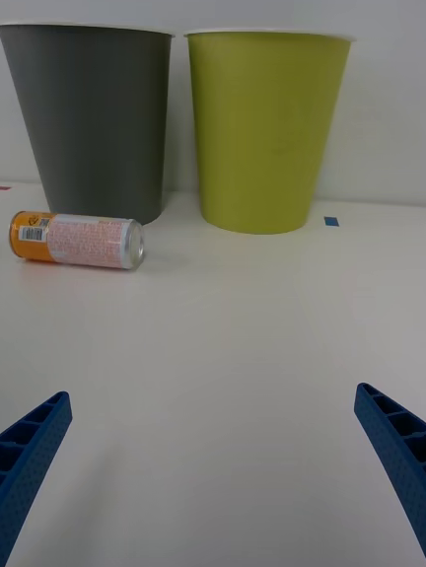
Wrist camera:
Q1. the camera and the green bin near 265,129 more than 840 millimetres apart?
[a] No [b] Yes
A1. a

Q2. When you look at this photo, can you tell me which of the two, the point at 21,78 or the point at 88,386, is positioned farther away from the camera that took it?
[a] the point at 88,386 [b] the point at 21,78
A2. b

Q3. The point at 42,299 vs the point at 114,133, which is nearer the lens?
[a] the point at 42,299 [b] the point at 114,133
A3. a

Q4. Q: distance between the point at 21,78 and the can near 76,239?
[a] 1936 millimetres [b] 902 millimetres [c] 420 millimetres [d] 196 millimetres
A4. d

